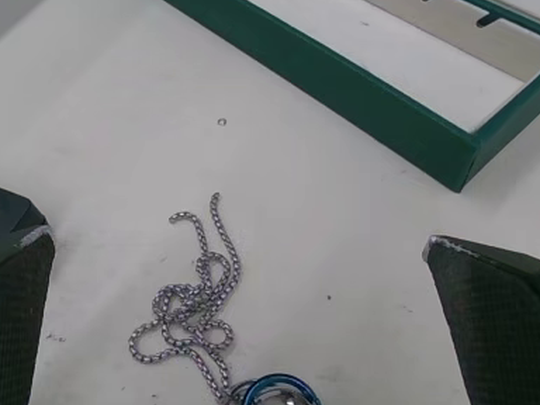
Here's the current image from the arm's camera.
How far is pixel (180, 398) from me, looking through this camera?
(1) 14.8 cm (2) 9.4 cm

1

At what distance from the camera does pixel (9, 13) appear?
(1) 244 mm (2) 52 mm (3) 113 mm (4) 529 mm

1

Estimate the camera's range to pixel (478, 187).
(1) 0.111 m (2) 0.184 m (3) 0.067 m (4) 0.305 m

2

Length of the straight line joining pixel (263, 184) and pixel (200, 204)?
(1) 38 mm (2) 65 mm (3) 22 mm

3

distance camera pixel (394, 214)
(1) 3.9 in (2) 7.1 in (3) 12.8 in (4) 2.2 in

2

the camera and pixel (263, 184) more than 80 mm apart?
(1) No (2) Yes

2

